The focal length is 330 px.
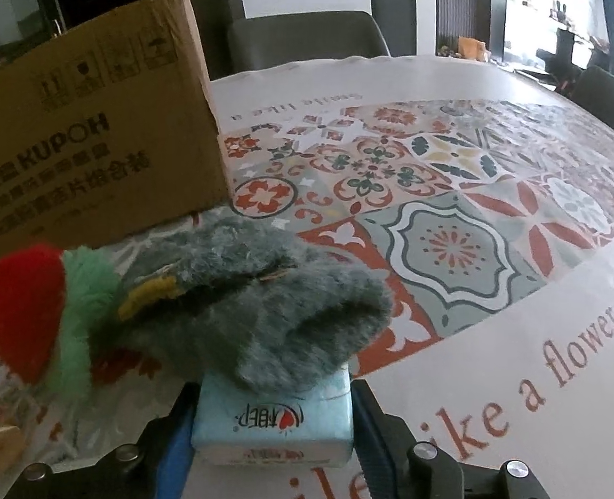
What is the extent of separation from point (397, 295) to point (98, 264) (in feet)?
0.490

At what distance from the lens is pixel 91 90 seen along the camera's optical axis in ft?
0.464

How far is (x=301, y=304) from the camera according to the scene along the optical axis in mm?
88

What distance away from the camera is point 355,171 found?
26.0cm

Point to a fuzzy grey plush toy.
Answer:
(247, 303)

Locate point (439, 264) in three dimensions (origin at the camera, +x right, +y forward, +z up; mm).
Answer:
(78, 183, -7)

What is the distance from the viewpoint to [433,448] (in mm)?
70

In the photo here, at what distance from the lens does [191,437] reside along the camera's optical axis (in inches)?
3.30

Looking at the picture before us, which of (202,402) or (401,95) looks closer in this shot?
(202,402)

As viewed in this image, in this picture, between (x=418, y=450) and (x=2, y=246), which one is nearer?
(x=418, y=450)

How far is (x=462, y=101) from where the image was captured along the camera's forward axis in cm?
41.3

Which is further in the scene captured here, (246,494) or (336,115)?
(336,115)

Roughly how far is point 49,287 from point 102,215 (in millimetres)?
92

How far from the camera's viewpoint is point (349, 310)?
0.092 meters

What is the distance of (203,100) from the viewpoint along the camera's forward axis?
0.175 meters

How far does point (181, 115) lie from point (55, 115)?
3.07 inches

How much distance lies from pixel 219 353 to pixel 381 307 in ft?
0.164

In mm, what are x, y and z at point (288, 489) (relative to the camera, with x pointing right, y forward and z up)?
(-5, 102, -92)

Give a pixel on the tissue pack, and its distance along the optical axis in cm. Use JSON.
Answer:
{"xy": [271, 428], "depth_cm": 8.6}
